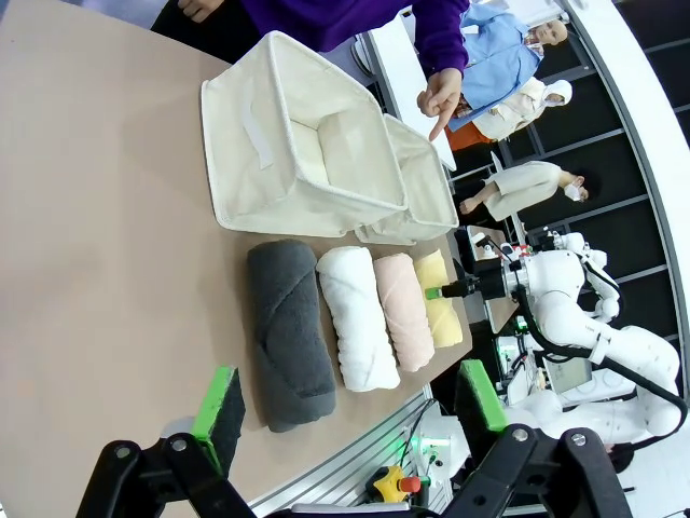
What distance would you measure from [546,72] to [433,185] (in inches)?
137.62

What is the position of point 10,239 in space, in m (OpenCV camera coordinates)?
(-0.275, -0.022, 0.238)

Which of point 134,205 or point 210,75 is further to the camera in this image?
point 210,75

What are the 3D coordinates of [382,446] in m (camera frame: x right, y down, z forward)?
(0.093, 0.433, 0.868)

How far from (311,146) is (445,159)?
1091 millimetres

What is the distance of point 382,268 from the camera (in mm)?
710

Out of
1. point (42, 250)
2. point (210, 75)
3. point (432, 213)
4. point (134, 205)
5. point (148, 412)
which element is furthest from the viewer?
point (432, 213)

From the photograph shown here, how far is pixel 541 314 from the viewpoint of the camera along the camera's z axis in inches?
27.88

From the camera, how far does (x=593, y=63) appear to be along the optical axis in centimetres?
294.1

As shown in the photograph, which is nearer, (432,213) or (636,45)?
(432,213)

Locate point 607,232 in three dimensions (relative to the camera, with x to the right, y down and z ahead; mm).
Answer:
(2561, -316, 3195)

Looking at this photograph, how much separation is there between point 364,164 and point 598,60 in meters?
3.72

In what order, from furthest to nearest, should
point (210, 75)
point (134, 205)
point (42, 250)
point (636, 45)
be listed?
1. point (636, 45)
2. point (210, 75)
3. point (134, 205)
4. point (42, 250)

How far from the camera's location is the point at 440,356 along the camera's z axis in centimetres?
90.7

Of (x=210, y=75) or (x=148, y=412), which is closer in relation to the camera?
(x=148, y=412)

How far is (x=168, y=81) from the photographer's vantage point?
42.8 centimetres

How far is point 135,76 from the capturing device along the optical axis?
1.260 ft

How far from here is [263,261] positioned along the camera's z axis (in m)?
0.44

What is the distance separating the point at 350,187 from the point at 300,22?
12.31 inches

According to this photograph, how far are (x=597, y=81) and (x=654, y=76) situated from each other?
636 millimetres

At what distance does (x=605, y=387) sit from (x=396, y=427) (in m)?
3.49

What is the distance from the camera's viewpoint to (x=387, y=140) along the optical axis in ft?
2.10

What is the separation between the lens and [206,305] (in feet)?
1.33
